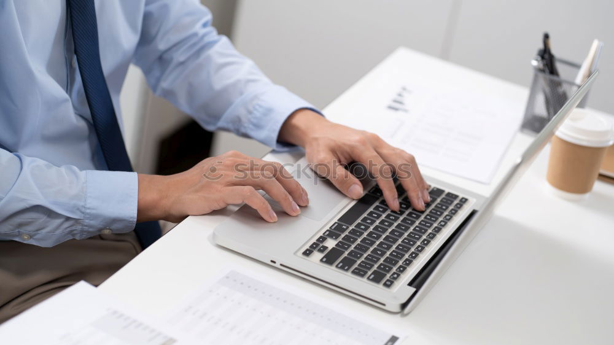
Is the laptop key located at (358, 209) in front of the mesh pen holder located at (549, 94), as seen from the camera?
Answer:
Yes.
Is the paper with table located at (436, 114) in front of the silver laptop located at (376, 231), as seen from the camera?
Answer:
No.
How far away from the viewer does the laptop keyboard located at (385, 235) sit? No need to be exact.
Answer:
The depth is 107 cm.
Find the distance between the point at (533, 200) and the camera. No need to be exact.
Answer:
I'd estimate 123 cm.
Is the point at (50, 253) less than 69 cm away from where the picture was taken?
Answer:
No.
